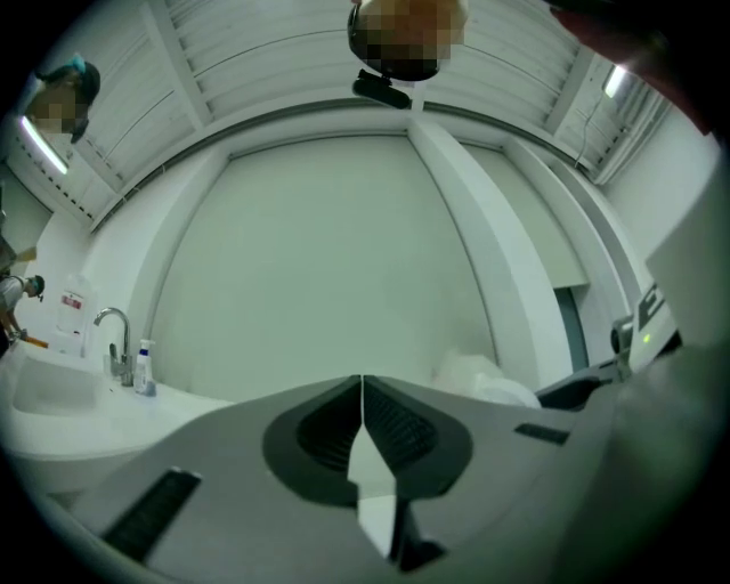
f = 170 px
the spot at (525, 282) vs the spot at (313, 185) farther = the spot at (313, 185)
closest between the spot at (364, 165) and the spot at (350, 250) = the spot at (350, 250)
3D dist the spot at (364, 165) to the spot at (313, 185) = 35 cm
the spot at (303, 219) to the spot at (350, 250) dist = 29 cm
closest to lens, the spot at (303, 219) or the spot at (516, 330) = the spot at (516, 330)
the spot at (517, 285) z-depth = 46 cm
